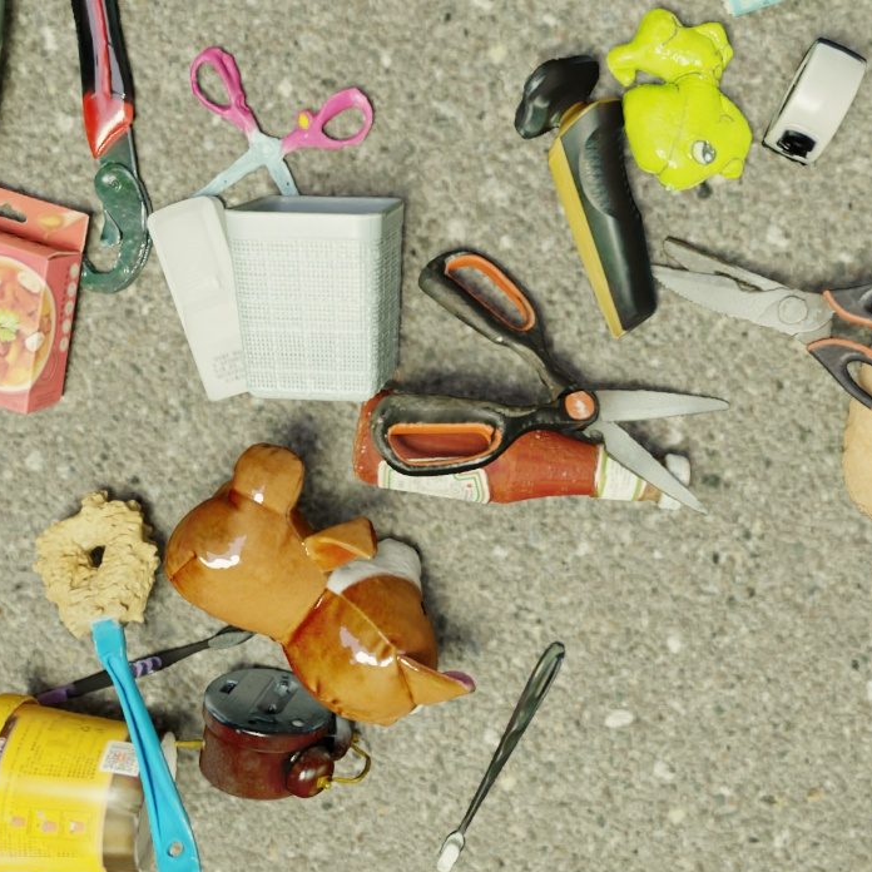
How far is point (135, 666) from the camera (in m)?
0.78
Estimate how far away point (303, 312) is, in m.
0.64
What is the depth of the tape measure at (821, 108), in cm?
65.5
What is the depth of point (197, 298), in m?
0.72
